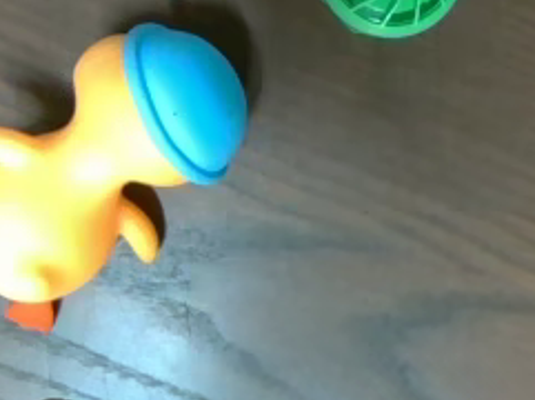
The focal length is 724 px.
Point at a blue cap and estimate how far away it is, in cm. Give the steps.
Pixel: (187, 103)
Edge pixels: (152, 23), (226, 170)
Apparent size = sqrt((226 - 152)^2 + (170 - 23)^2) = 165 px
Actual size ≈ 5.0 cm
Depth = focal length * actual size / apparent size = 724 * 5.0 / 165 = 21.9 cm
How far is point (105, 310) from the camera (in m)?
0.27
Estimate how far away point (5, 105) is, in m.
0.25
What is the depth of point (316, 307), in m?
0.28
